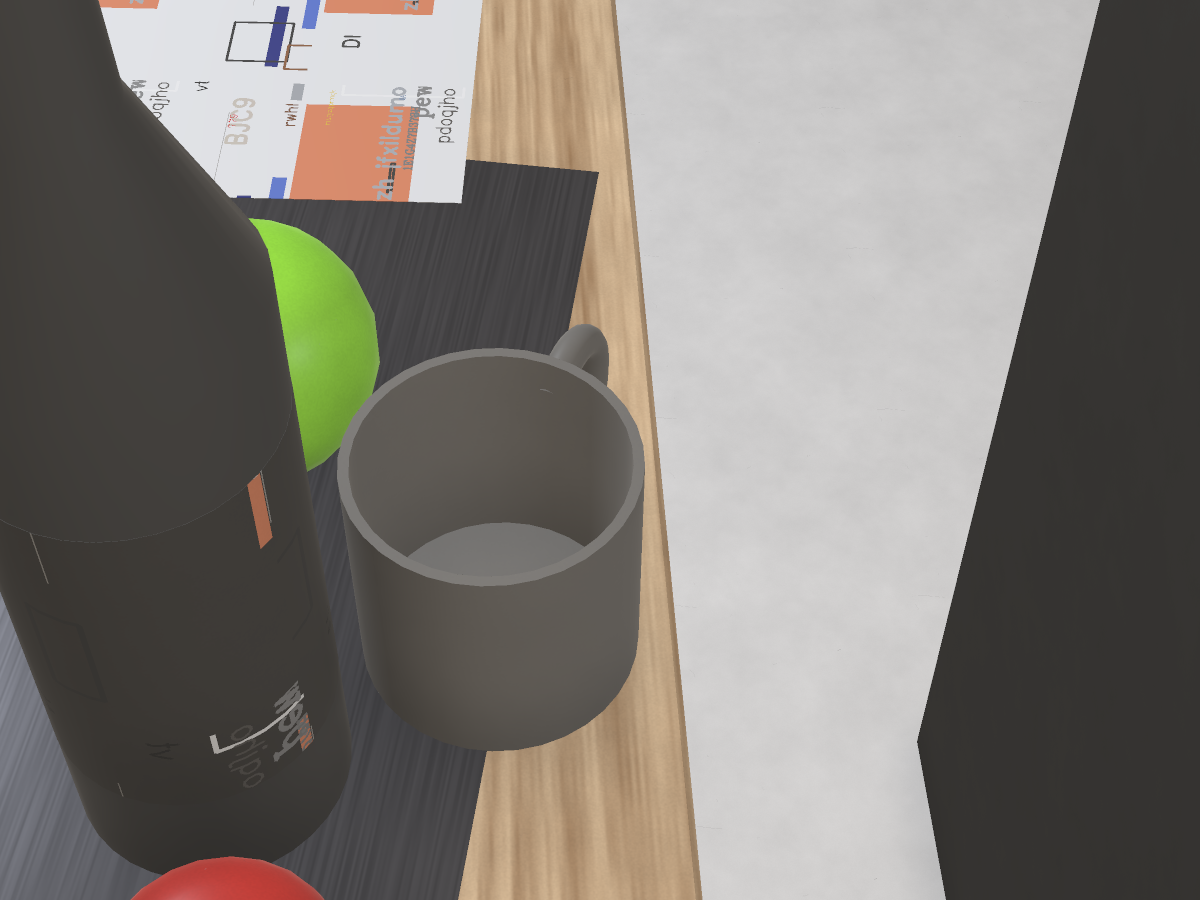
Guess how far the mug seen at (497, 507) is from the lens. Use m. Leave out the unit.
0.600

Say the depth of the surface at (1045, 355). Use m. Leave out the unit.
1.115

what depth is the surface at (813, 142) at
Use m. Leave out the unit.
1.965

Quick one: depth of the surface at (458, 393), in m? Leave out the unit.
0.557

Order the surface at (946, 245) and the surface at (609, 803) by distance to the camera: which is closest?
surface at (609, 803)

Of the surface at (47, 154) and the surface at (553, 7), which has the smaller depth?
surface at (47, 154)

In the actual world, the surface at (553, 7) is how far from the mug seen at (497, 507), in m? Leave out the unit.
0.257

